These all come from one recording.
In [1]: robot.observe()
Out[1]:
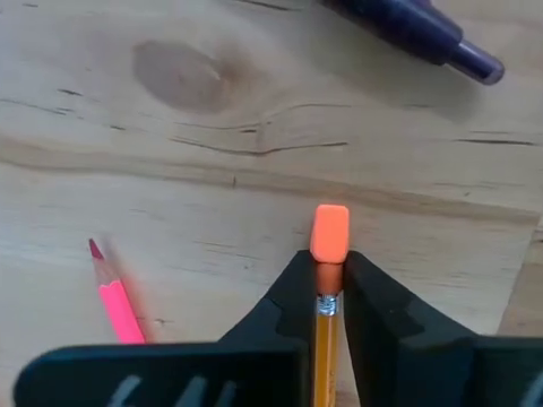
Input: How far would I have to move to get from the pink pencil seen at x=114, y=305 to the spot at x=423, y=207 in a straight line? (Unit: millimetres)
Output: 98 mm.
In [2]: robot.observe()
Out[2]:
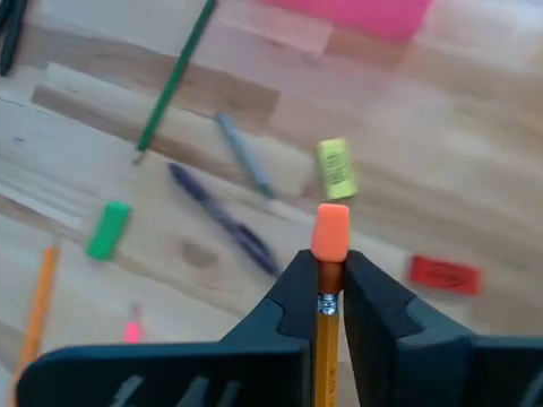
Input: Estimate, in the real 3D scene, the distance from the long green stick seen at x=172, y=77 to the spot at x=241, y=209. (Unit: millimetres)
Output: 143 mm.
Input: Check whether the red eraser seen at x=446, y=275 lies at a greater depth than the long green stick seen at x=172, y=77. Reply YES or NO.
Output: NO.
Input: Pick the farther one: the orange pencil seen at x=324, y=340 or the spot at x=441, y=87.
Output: The spot at x=441, y=87.
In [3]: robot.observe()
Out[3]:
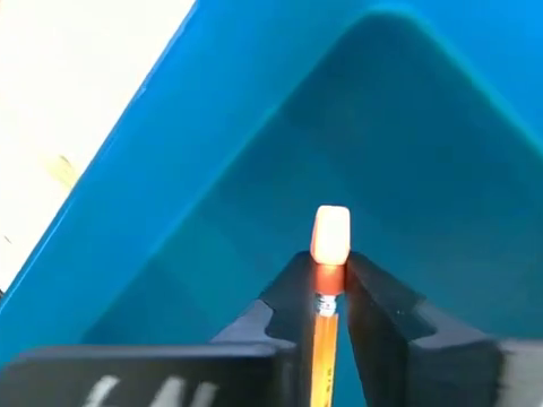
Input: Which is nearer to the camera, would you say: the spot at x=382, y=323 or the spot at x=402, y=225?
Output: The spot at x=382, y=323.
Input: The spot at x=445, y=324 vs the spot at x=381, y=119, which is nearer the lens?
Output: The spot at x=445, y=324.
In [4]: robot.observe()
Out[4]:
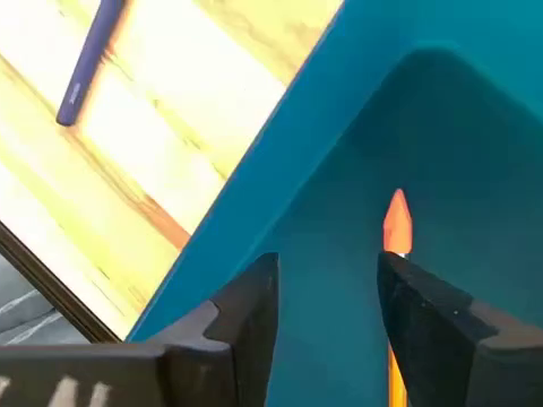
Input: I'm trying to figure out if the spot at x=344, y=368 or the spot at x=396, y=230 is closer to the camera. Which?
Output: The spot at x=396, y=230.
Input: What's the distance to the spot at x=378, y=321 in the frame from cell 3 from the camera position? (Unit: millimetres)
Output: 74 mm.
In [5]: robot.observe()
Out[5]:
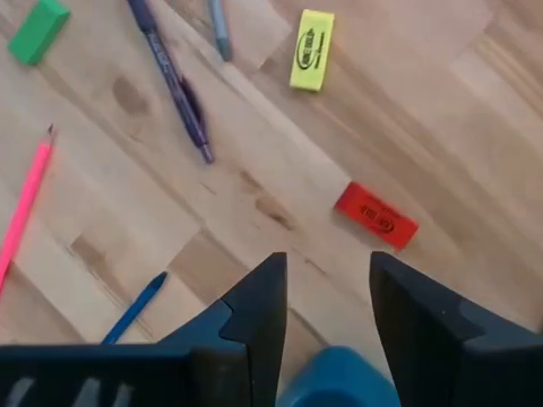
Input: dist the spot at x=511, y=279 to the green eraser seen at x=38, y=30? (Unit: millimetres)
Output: 359 mm.
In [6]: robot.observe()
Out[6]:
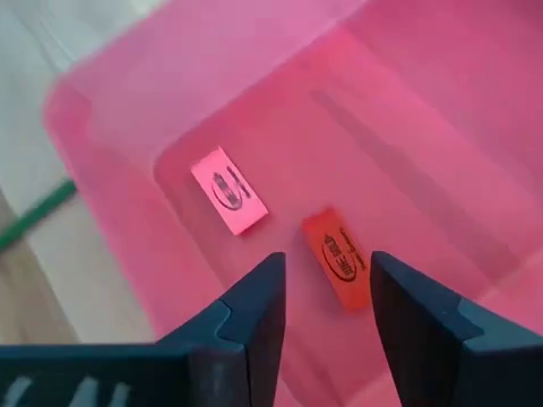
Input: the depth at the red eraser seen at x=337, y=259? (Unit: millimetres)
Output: 174 mm.
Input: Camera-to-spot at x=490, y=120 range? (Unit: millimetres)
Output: 185 mm.
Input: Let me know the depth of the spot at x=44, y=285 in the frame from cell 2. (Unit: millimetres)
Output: 326 mm.
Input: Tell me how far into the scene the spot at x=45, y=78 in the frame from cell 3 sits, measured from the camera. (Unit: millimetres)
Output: 158 mm.
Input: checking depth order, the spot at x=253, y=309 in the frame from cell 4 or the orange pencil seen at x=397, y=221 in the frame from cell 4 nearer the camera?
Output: The spot at x=253, y=309 in the frame from cell 4.
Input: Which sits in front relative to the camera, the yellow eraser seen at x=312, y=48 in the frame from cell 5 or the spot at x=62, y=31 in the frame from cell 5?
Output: The yellow eraser seen at x=312, y=48 in the frame from cell 5.
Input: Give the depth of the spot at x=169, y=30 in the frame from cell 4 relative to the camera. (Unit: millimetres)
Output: 165 mm.
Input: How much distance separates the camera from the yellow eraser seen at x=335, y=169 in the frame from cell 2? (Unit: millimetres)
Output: 291 mm.
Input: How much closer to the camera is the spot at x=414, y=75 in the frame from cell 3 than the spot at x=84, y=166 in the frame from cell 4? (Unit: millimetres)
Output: 91 mm.
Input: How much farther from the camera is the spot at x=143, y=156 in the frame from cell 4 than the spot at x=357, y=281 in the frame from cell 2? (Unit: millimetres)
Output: 105 mm.
